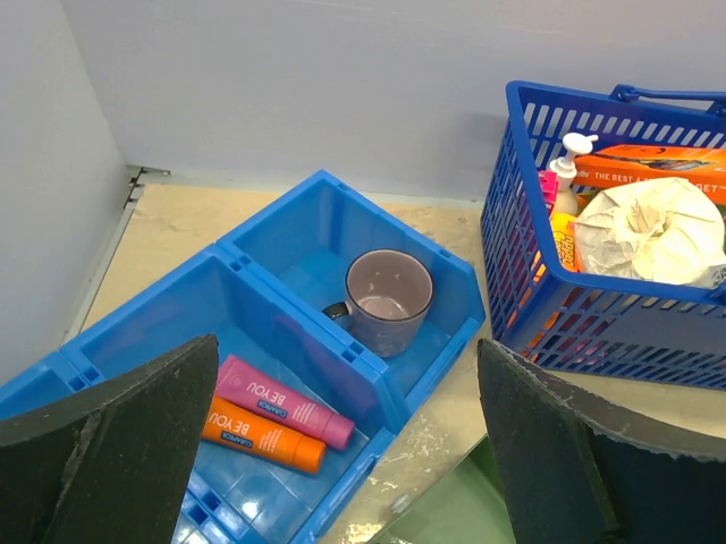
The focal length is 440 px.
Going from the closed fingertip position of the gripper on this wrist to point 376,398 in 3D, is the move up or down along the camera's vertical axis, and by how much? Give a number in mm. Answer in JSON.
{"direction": "down", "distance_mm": 76}

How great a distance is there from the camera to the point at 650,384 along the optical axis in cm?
50.7

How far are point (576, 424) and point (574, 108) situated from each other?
0.52 metres

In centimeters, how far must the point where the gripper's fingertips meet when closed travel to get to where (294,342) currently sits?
27.0

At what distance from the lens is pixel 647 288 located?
12.95 inches

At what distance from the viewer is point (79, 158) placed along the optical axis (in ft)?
1.66

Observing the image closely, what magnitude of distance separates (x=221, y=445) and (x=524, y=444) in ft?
1.23

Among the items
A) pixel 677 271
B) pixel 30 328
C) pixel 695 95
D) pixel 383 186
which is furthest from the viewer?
pixel 383 186

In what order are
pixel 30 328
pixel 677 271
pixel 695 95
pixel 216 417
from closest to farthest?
pixel 677 271 → pixel 216 417 → pixel 30 328 → pixel 695 95

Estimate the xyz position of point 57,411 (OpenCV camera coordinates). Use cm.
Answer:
(-6.0, 2.6, 8.3)

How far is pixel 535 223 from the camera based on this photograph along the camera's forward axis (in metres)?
0.36

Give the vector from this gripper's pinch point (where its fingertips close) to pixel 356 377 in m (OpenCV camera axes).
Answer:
(-0.003, 0.060, 0.217)

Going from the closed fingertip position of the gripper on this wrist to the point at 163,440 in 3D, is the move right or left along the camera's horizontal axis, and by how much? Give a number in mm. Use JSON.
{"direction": "left", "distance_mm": 42}

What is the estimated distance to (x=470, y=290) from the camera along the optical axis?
443 millimetres

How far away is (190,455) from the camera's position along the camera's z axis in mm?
124

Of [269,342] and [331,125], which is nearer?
[269,342]

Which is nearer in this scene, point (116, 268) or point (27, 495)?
point (27, 495)

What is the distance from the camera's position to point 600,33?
48.9cm

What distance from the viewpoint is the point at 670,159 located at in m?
0.45

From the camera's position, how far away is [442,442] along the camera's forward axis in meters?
0.44

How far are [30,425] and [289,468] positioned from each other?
36.3 centimetres

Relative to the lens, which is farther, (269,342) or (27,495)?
(269,342)

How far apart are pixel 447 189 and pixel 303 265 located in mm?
259

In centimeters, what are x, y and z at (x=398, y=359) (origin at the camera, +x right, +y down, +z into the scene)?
(3.1, 9.3, 48.7)

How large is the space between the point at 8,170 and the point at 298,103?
0.31m

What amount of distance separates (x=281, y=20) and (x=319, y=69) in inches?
2.59

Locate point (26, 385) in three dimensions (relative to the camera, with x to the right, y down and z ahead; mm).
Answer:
(-248, 80, 315)
